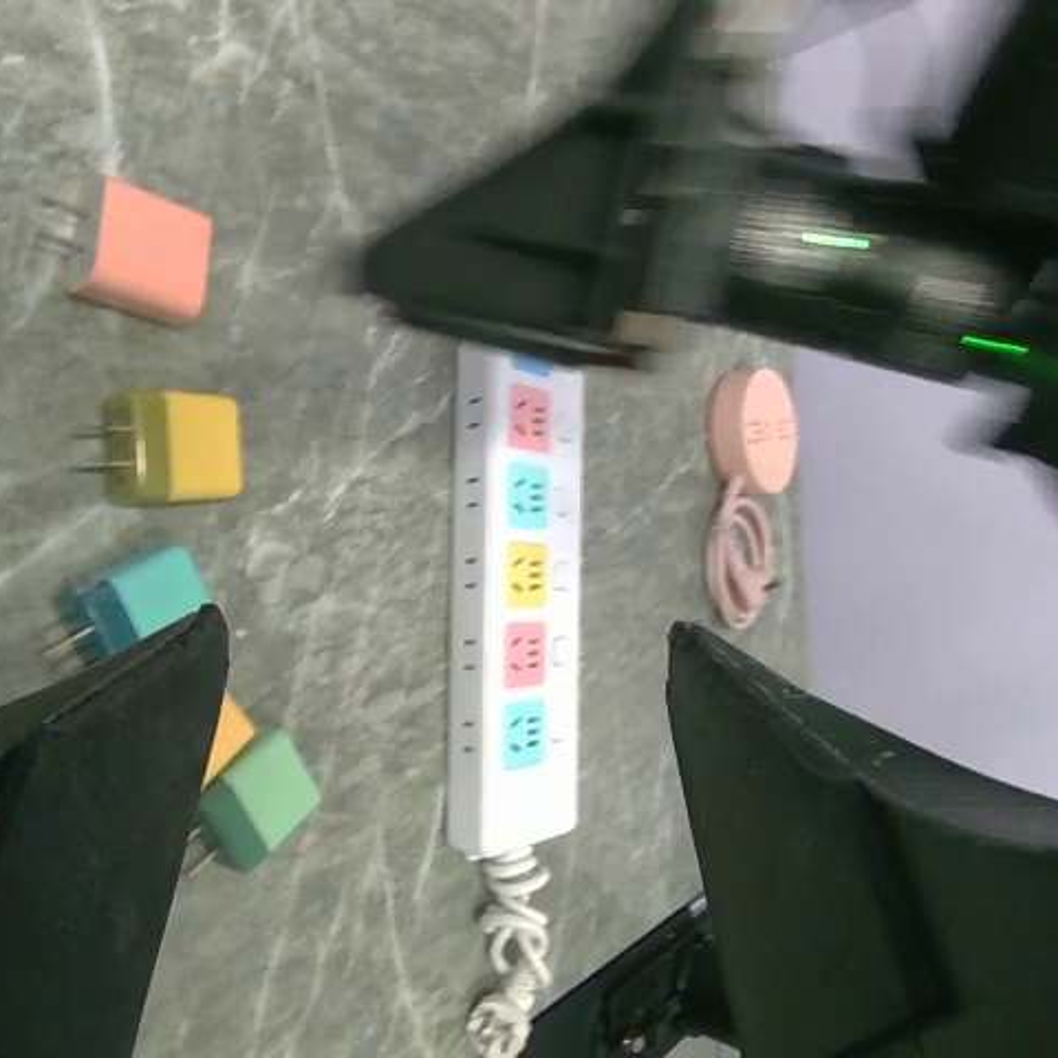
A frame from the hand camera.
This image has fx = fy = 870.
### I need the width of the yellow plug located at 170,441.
50 mm

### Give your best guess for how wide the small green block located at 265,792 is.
46 mm

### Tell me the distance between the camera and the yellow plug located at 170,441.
317 mm

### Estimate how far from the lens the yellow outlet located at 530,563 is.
461 mm

